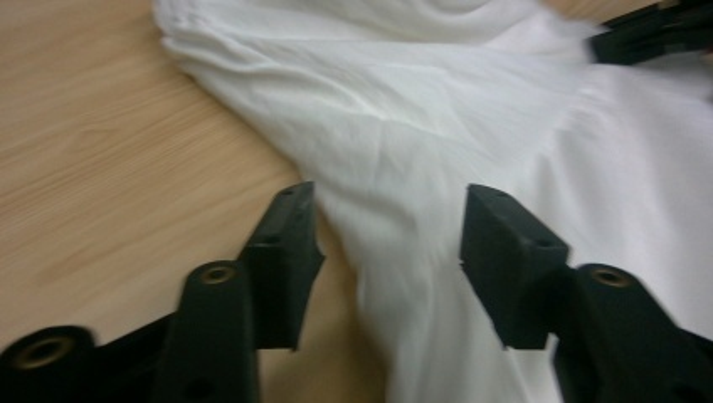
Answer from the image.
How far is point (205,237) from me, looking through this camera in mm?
153 millimetres

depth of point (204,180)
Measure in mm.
167 millimetres

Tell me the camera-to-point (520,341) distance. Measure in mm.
78 millimetres

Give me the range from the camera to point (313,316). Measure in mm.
140 millimetres

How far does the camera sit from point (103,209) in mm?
155 millimetres

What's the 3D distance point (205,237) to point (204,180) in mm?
29 millimetres

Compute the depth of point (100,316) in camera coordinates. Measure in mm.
133 millimetres

